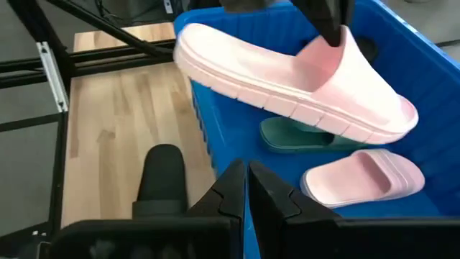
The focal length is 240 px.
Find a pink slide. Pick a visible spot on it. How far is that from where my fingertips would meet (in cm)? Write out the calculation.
Where the fingertips would meet: at (252, 168), depth ≈ 10.9 cm
Pink slide: at (374, 175), depth ≈ 42.8 cm
Forward = object depth - fingertip depth = 42.8 - 10.9 = 31.9 cm
Right of the fingertips ≈ 25.7 cm
Down from the fingertips ≈ 6.8 cm
Distance = √(forward² + right² + down²) = √(31.9² + 25.7² + 6.8²) = 41.5 cm
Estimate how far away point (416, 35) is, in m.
0.433
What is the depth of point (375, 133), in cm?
20.2
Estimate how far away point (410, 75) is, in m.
0.452
